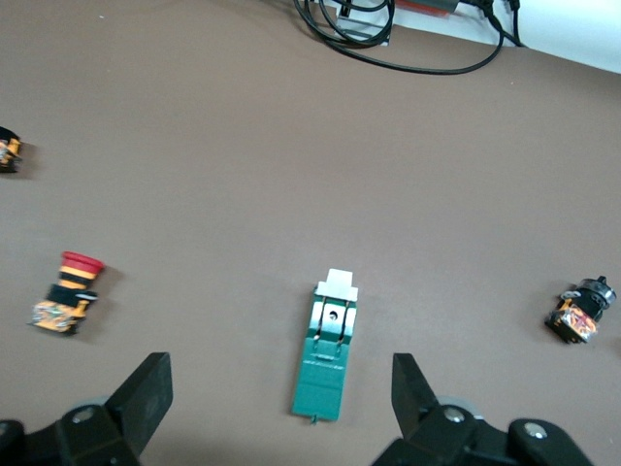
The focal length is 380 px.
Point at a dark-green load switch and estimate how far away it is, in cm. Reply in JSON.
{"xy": [333, 315], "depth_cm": 35.4}
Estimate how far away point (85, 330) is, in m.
0.372
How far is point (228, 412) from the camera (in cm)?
35.8
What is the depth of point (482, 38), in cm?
53.8
